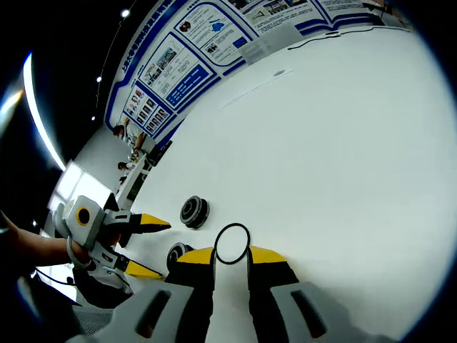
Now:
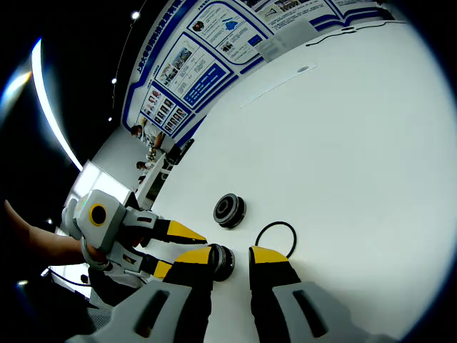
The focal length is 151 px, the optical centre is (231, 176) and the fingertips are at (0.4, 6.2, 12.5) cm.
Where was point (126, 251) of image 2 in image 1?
[105, 251]
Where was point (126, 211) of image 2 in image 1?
[105, 213]
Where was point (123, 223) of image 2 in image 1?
[103, 223]
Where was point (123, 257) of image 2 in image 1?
[102, 255]
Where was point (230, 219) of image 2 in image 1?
[193, 220]
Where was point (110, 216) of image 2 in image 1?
[93, 217]
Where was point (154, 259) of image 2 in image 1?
[126, 258]
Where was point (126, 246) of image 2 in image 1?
[105, 246]
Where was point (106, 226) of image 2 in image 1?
[90, 226]
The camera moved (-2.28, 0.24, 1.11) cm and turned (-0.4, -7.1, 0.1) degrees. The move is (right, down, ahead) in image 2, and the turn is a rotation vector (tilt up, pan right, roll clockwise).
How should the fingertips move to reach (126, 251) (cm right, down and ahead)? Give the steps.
Same point in image 1: (105, 251)
Lens distortion: too large to triangulate
Estimated depth ≈ 13.6 cm
Right of the camera ≈ -12.9 cm
Down from the camera ≈ 9.3 cm
Offset = (right, down, depth) - fingertips = (-12.9, 9.3, 13.6) - (0.4, 6.2, 12.5) = (-13.3, 3.1, 1.1) cm
Would the fingertips close on that exact spot? no
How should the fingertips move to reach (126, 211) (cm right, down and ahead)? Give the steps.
Same point in image 1: (105, 213)
Lens distortion: too large to triangulate
Estimated depth ≈ 17.6 cm
Right of the camera ≈ -15.3 cm
Down from the camera ≈ 5.0 cm
Offset = (right, down, depth) - fingertips = (-15.3, 5.0, 17.6) - (0.4, 6.2, 12.5) = (-15.7, -1.2, 5.1) cm
Would the fingertips close on that exact spot? no
